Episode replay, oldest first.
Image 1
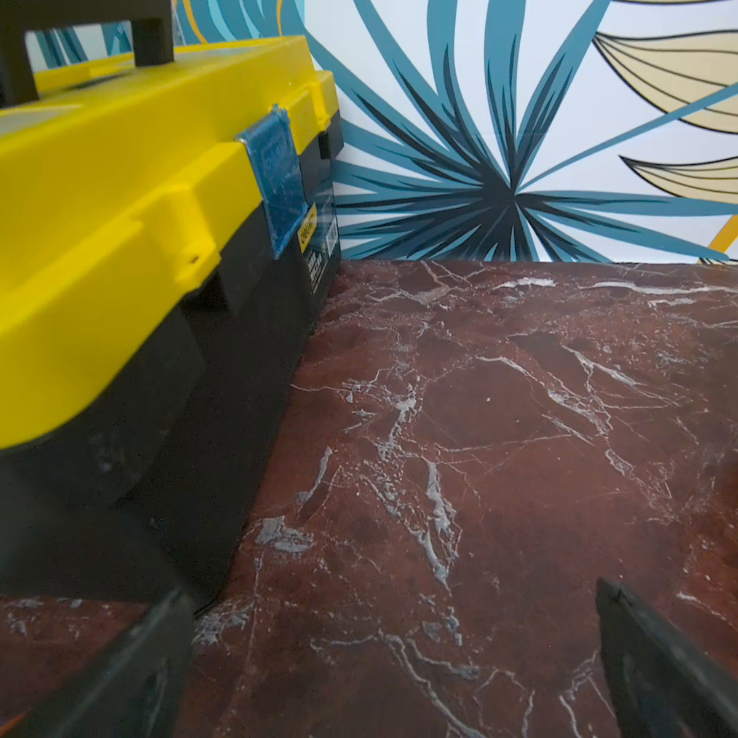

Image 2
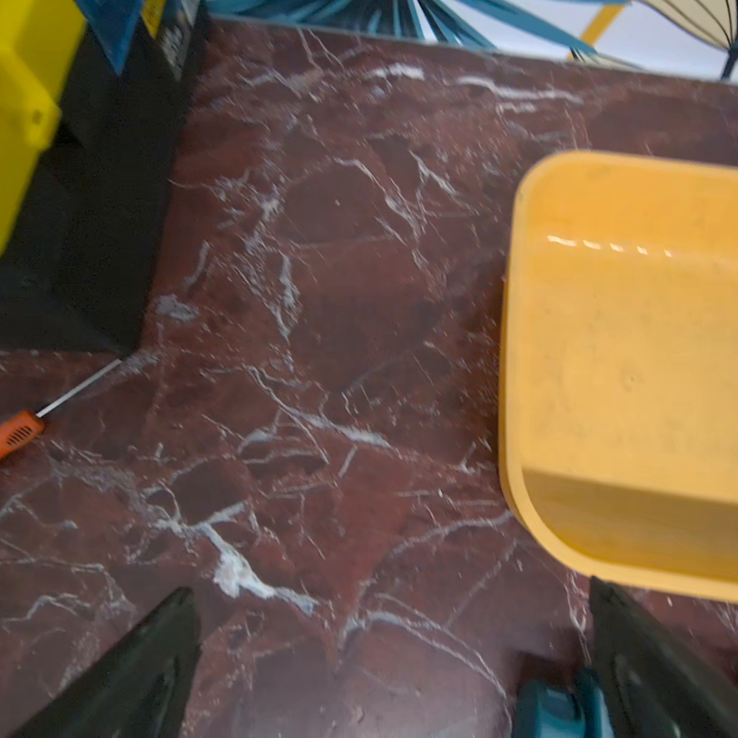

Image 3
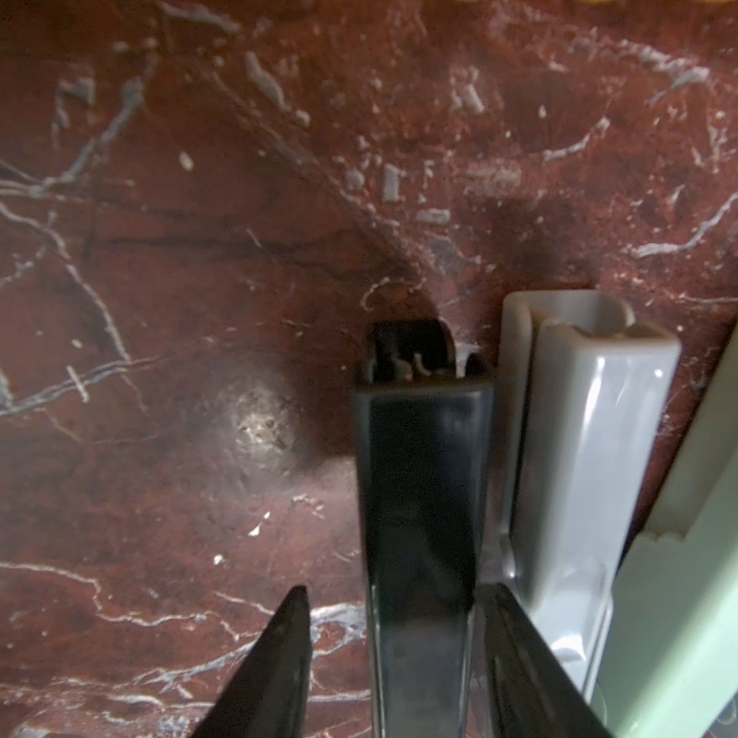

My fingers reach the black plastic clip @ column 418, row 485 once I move 0.5 centimeters to the right, 3.2 centimeters up and 0.0 centimeters forward.
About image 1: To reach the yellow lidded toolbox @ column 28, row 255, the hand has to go left.
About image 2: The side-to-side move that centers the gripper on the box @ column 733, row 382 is 25.0 centimeters to the right.
